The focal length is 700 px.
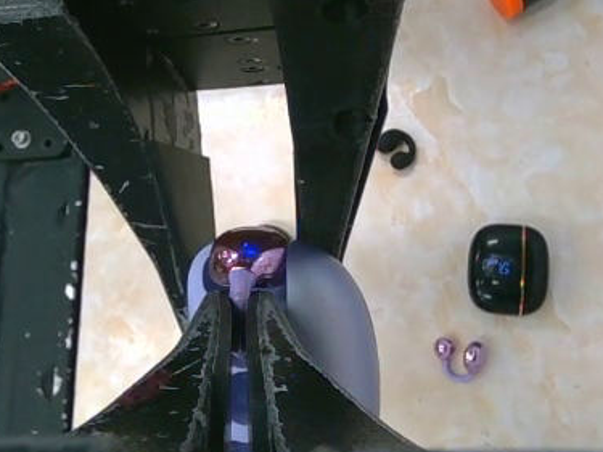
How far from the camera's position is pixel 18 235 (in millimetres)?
492

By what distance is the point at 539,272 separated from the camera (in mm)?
405

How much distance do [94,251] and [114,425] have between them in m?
0.422

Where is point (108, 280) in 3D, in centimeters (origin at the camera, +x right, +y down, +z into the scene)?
(-13.4, 3.8, 47.5)

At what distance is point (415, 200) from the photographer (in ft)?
1.469

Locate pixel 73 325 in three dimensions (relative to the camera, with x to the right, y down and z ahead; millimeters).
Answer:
(-158, 69, 473)

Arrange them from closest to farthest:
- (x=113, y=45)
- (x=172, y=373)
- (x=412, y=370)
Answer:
(x=172, y=373), (x=113, y=45), (x=412, y=370)

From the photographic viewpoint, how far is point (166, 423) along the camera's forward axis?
0.265 feet

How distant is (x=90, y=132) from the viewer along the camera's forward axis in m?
0.144

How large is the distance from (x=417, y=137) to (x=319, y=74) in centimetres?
33.5

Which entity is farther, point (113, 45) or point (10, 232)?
point (10, 232)

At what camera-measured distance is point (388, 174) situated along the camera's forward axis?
0.454 m

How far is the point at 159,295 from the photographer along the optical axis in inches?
18.36

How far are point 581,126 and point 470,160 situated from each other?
0.229ft

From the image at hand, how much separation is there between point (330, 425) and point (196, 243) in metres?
0.106

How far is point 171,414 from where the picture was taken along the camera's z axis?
84 millimetres

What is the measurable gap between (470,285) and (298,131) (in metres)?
0.295

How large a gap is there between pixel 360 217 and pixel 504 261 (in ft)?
0.307

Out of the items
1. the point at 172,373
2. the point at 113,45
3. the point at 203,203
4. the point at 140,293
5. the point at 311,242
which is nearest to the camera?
the point at 172,373

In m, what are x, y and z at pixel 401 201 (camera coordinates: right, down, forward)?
(0.063, -0.016, 0.449)

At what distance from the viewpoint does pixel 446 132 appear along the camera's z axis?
1.485 feet

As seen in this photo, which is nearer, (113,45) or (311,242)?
(113,45)

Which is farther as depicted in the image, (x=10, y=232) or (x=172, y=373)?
(x=10, y=232)
